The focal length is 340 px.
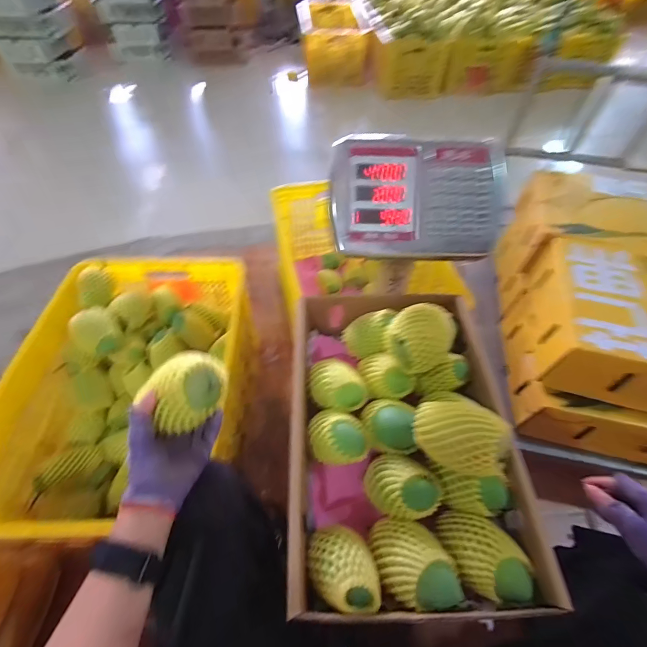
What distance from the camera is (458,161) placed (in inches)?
18.96

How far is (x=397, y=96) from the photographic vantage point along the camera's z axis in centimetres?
201.7

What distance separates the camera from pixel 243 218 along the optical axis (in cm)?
213.8

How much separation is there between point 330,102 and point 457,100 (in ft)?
2.828

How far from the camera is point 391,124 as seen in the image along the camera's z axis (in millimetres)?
2054

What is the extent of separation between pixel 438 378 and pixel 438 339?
6.9 cm

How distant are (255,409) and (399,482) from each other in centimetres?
59.3

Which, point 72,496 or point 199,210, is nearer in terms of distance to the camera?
point 72,496

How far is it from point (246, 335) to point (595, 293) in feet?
2.602

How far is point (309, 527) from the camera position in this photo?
0.446m

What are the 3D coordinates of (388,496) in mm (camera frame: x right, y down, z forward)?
(77, 207, 410)

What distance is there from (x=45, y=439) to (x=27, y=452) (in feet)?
0.153

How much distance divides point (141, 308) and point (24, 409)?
11.63 inches

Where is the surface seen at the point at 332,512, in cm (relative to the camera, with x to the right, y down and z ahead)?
(1.3, 25.7, 46.7)

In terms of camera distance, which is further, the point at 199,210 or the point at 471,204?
the point at 199,210

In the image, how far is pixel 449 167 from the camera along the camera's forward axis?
0.475m

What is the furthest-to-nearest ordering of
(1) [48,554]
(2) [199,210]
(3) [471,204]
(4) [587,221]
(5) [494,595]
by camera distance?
(2) [199,210] → (4) [587,221] → (1) [48,554] → (3) [471,204] → (5) [494,595]

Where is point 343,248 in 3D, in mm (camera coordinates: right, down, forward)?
(29, -108, 493)

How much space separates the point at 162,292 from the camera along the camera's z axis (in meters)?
0.883

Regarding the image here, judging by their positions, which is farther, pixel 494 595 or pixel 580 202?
pixel 580 202

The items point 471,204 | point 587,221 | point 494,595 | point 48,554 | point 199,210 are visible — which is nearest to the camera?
point 494,595

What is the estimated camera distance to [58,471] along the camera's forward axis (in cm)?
67.0

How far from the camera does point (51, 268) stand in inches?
60.85
